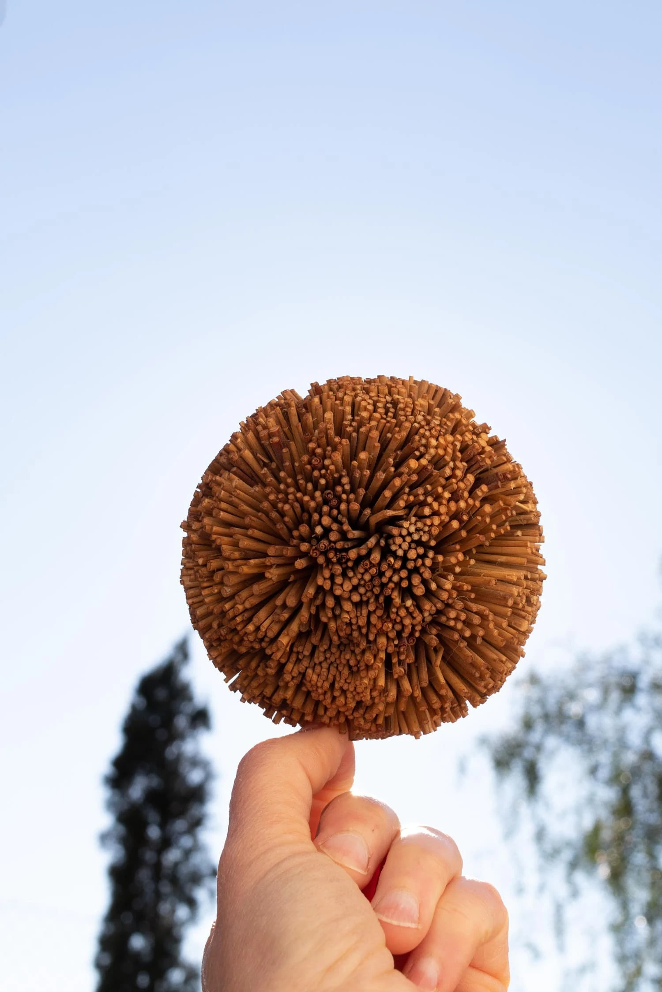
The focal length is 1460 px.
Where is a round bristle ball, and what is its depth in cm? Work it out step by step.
Location: (363, 557)
Edge pixels: (241, 423), (488, 695)
Size in the image = √((488 - 241)² + (695 - 423)²) = 367 px
Physical size ≈ 10.0 cm
Depth = focal length · physical size / size in the image = 1460 · 10.0 / 367 = 39.8 cm
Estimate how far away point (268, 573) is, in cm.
39.2
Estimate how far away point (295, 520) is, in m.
0.395
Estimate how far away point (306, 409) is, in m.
0.412
